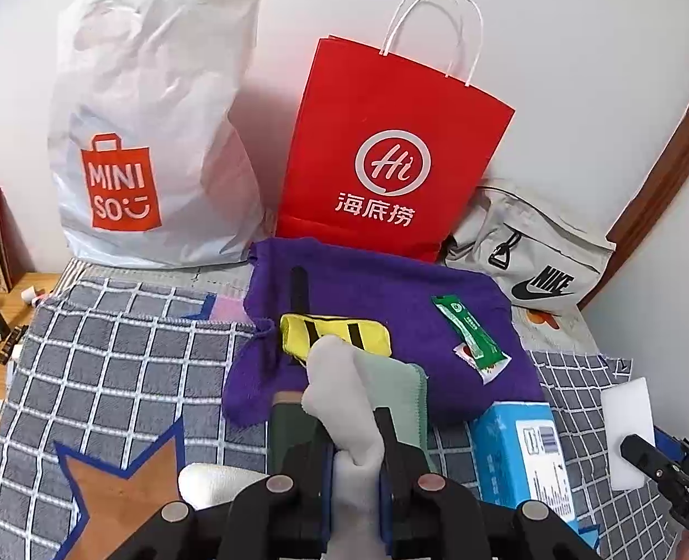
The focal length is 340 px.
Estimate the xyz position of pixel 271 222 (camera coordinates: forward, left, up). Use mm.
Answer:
(474, 104, 84)

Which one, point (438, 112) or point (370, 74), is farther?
point (438, 112)

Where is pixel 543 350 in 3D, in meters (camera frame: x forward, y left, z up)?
(0.468, -0.319, -0.102)

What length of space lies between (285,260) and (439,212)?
0.659 feet

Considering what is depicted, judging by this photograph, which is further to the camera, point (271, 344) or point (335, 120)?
point (335, 120)

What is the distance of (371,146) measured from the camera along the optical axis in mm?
352

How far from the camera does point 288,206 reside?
408mm

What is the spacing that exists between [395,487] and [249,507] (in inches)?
1.35

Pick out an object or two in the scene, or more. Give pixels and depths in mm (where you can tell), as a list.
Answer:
- checked blanket (126, 357): 275 mm
- purple towel (391, 302): 429 mm
- red paper bag (385, 153): 358 mm
- white Miniso bag (148, 131): 224 mm
- yellow-black band (335, 335)
- green sachet (468, 335): 414 mm

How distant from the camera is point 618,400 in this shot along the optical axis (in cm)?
17.1

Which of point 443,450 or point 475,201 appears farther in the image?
point 475,201

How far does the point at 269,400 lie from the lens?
0.26 metres

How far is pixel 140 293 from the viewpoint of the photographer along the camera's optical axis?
32.6cm

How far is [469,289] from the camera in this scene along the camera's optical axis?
47.2 centimetres

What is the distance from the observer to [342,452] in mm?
90

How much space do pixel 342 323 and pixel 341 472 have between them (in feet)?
0.87

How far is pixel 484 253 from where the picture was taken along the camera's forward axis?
475mm

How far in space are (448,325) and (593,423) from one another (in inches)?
11.61
